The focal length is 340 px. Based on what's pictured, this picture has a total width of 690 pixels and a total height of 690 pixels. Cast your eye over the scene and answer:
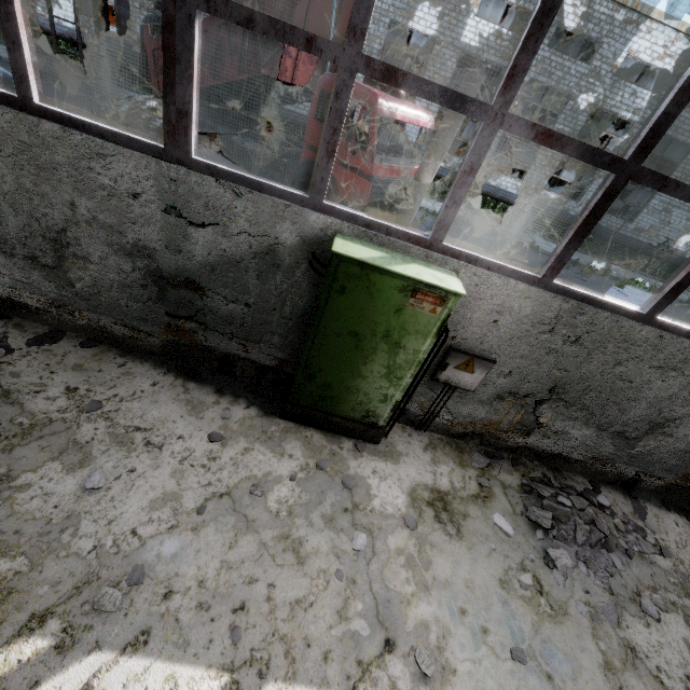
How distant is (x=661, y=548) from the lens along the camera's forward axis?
4871mm

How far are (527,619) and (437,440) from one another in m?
2.20

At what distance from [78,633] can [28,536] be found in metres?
0.93

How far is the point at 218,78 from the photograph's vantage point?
9.57 metres

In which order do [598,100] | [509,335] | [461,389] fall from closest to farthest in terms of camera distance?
[509,335], [461,389], [598,100]

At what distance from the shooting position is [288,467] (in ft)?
13.5

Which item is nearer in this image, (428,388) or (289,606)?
(289,606)

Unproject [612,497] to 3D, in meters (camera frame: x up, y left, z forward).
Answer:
(-2.38, -4.19, 5.39)

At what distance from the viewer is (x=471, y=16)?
63.8ft

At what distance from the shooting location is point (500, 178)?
2416 cm

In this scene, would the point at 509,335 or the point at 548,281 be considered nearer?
the point at 548,281

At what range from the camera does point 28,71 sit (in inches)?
118

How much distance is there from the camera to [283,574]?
3275 millimetres

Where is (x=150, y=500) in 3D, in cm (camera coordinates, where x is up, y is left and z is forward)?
(-154, 193, 341)

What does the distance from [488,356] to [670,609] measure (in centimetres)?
377

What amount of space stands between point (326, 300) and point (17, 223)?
3.54 m

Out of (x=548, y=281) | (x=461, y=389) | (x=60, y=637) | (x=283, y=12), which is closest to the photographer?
(x=60, y=637)

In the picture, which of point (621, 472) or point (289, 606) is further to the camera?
point (621, 472)

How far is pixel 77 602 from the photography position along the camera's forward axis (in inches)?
107

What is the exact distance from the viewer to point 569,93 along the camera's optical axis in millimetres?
21078

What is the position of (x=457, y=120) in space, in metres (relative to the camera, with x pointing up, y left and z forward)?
(4.86, -2.44, 7.46)

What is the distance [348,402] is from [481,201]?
78.6ft

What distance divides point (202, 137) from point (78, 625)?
12.8 metres
